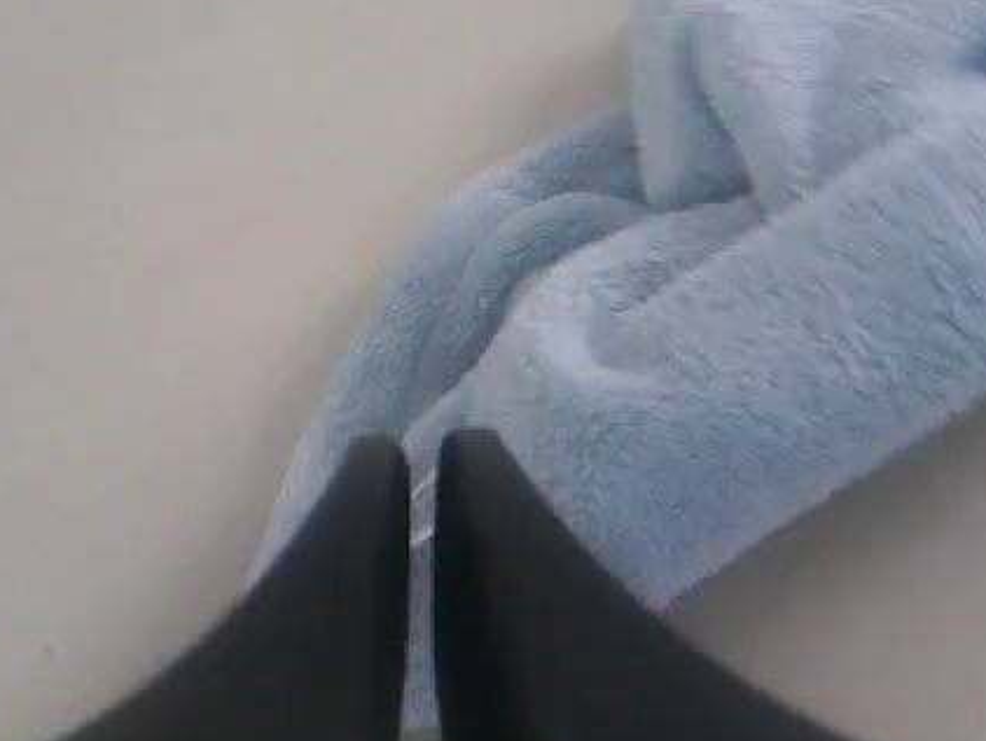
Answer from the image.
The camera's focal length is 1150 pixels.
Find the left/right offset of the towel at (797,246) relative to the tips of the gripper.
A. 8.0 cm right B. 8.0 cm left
A
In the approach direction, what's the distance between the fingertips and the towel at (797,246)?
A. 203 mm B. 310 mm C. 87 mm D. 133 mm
D
